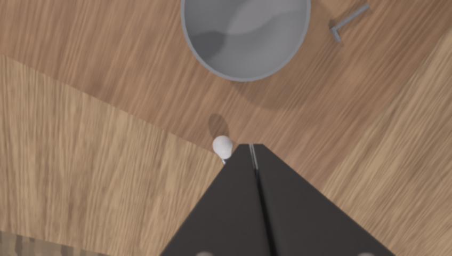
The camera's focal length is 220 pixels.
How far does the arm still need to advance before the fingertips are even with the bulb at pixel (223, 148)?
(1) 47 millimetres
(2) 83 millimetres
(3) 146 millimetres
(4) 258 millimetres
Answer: (2)
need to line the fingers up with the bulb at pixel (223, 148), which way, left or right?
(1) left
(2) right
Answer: (1)
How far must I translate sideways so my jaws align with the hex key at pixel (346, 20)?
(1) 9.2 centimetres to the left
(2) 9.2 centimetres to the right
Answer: (2)
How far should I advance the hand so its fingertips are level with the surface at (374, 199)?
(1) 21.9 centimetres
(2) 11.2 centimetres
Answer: (2)
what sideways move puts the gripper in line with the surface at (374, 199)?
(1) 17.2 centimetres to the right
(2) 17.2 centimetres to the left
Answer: (1)
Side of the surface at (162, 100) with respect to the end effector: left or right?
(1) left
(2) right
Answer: (1)
